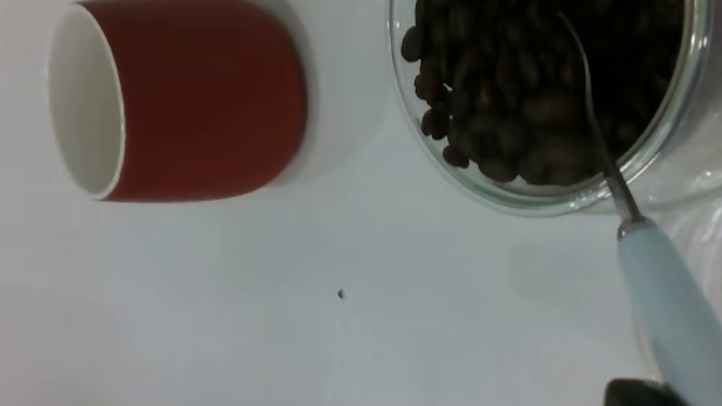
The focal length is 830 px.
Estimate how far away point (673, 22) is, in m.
0.169
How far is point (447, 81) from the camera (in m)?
0.209
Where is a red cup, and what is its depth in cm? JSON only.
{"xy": [177, 93], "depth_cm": 32.9}
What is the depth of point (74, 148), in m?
0.372
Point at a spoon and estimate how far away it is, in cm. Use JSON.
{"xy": [699, 362], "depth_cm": 11.7}
